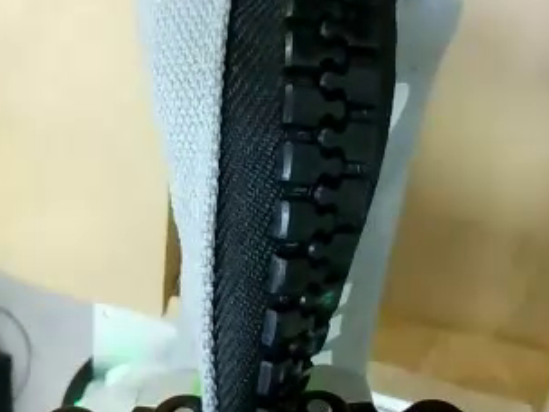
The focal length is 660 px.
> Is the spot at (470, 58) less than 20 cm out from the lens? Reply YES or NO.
NO.
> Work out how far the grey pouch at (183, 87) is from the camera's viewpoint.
8.1 cm.
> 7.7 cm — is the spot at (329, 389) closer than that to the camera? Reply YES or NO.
NO.
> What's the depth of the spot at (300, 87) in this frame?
7.8 cm.
